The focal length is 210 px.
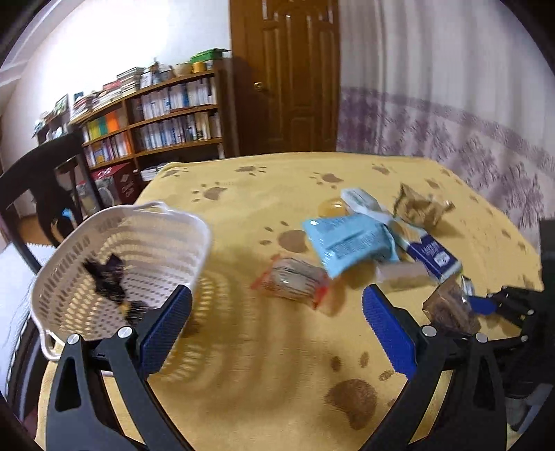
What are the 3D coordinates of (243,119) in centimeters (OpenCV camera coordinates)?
(-25.6, -84.9, 153.0)

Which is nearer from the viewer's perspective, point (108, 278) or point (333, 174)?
point (108, 278)

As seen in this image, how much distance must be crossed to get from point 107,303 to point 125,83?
178.8 centimetres

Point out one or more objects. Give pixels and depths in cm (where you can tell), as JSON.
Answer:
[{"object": "wooden door", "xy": [288, 76], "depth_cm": 132.0}, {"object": "white perforated basket", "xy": [166, 239], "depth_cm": 20.6}, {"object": "dark chair", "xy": [37, 180]}]

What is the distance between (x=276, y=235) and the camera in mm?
273

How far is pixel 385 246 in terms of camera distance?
208 mm

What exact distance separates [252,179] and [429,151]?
0.82 metres

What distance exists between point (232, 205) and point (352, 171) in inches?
10.59

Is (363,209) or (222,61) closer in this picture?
(363,209)

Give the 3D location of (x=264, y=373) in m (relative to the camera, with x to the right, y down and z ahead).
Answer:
(-0.009, 0.116, 0.141)

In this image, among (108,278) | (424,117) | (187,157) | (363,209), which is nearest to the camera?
(108,278)

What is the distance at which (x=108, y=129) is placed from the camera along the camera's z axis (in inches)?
52.65

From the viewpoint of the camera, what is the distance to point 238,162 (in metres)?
0.47

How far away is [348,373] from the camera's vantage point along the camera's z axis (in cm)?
13.7

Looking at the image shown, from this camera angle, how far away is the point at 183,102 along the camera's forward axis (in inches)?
50.09

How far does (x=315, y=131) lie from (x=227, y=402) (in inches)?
69.01

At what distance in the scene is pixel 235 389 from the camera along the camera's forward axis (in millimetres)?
129

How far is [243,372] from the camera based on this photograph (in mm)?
141
